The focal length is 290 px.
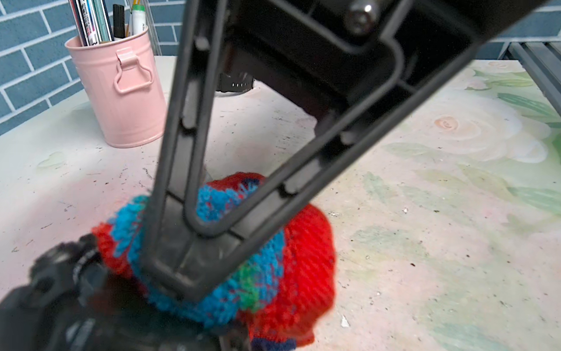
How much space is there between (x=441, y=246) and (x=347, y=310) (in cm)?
9.0

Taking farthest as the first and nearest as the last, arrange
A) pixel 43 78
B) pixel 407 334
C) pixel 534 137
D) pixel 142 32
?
pixel 43 78 > pixel 534 137 > pixel 142 32 > pixel 407 334

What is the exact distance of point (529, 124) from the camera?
0.362 meters

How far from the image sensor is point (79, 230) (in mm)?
242

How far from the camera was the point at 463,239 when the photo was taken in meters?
0.239

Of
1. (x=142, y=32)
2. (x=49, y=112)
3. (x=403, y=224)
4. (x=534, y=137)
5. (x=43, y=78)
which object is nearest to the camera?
(x=403, y=224)

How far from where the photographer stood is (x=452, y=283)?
21.1 centimetres

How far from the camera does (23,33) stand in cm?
43.3

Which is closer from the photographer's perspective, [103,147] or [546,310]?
[546,310]

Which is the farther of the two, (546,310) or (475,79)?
(475,79)

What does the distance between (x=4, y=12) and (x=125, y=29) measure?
25.2 centimetres

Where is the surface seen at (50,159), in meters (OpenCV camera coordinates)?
(-0.288, -0.019, 0.329)

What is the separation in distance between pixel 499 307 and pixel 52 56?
675 millimetres

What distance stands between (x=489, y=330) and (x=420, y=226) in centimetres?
7.8

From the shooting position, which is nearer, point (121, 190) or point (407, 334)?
point (407, 334)

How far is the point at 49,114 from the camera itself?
0.430 metres

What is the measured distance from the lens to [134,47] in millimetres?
303

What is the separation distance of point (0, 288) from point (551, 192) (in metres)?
0.450

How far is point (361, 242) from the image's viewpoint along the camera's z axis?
23.5 centimetres

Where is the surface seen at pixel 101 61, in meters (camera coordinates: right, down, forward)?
(-0.189, -0.112, 0.288)

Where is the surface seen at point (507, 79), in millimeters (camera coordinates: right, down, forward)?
(301, -121, 452)

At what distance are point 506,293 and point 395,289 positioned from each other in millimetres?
66

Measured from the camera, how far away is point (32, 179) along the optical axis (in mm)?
299
